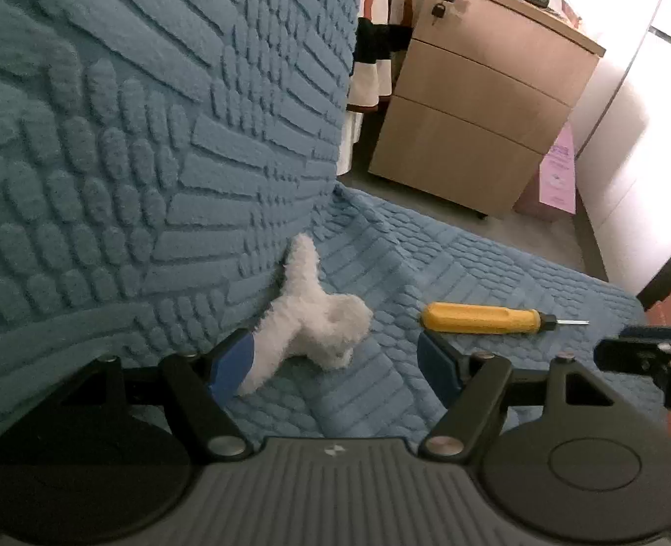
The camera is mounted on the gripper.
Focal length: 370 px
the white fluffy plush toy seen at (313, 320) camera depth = 8 inches
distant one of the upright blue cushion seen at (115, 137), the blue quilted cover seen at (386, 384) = the blue quilted cover
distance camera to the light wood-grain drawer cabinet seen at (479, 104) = 28 inches
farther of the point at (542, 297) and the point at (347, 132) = the point at (347, 132)
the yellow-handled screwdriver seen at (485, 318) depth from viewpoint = 9 inches
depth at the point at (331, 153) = 10 inches
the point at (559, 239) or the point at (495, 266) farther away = the point at (559, 239)
